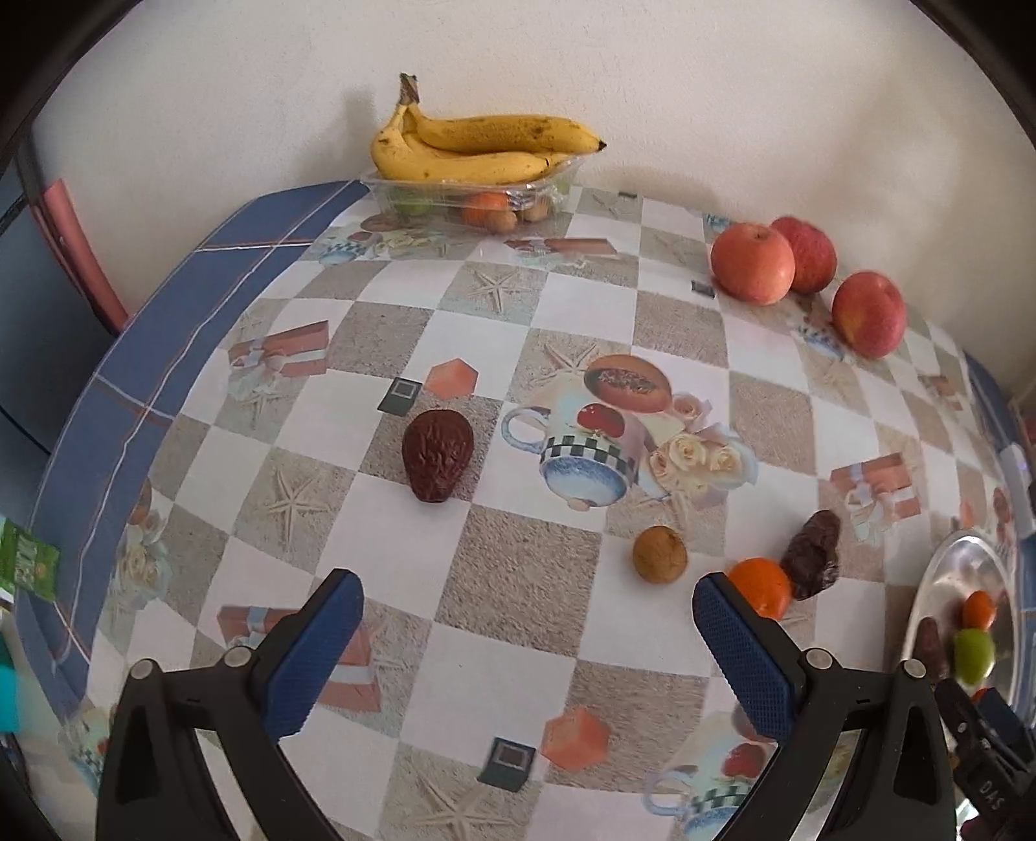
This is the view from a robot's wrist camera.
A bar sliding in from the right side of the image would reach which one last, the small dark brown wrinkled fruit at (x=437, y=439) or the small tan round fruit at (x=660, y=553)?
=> the small dark brown wrinkled fruit
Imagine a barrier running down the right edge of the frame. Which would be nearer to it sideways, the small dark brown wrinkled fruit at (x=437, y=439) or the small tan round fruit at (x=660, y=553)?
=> the small tan round fruit
